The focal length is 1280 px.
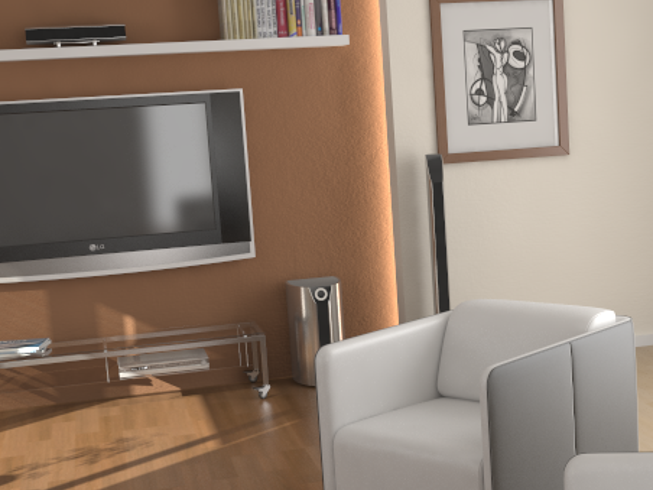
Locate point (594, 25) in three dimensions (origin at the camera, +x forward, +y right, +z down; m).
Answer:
(6.83, 1.44, -1.19)

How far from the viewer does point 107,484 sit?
5.29 meters

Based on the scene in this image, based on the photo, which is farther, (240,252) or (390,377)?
(240,252)

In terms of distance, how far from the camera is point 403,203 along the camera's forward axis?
22.1 feet

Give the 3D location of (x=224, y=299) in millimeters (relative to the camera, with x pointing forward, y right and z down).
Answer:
(6879, -534, 292)

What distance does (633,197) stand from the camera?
698 centimetres

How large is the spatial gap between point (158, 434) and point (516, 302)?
206 centimetres

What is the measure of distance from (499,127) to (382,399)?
8.46ft

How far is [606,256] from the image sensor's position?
6.99 meters

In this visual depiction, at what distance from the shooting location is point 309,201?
6.91 m

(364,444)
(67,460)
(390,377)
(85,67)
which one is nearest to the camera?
(364,444)

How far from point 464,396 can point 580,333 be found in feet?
1.78

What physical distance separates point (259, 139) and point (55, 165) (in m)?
1.04

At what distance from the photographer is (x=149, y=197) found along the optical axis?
21.8ft

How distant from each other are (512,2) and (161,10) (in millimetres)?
1818

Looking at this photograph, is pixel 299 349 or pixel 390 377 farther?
pixel 299 349

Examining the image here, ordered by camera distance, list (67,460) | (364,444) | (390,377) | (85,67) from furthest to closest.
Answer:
(85,67)
(67,460)
(390,377)
(364,444)

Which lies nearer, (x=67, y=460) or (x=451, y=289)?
(x=67, y=460)

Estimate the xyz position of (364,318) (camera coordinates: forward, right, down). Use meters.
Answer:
(7.03, 0.21, 0.40)

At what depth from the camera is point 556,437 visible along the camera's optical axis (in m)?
4.17

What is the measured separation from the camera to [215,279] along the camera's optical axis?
6.86 meters

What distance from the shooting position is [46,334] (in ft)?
22.1

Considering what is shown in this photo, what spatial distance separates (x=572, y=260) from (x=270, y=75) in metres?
1.91
